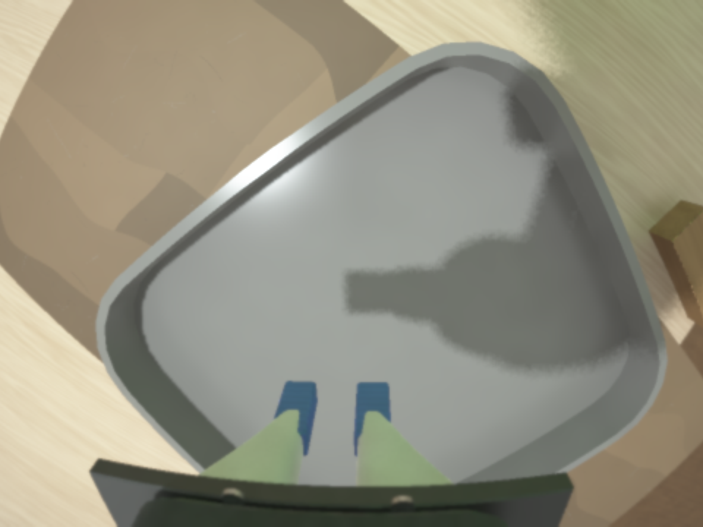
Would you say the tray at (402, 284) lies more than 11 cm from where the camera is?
yes

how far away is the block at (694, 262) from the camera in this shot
The block at (694, 262) sits 21.6 cm from the camera.

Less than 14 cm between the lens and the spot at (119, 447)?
no

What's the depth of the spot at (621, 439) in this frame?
The camera sees the spot at (621, 439) at a depth of 28.9 cm.

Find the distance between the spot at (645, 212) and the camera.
The spot at (645, 212) sits 23.6 cm from the camera.

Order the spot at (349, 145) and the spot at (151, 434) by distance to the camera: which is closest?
Measured from the camera, the closer of the spot at (349, 145) and the spot at (151, 434) is the spot at (349, 145).

